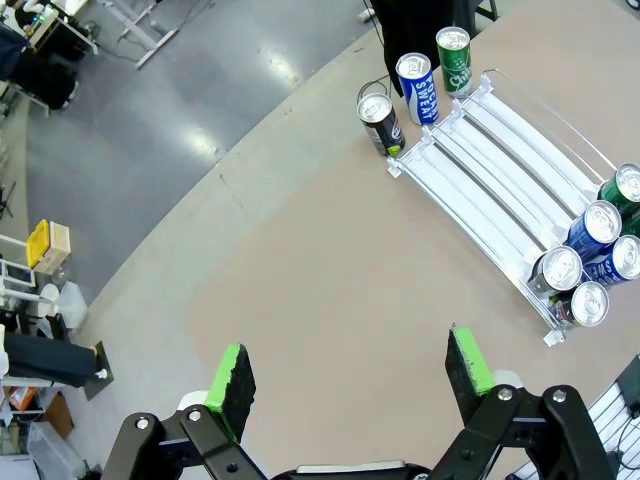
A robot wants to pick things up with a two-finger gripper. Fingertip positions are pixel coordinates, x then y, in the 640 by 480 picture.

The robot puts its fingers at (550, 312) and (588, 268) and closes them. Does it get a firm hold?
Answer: Yes

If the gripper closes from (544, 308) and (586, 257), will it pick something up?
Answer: Yes

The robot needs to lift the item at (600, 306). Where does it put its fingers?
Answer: [[543, 310], [588, 265]]

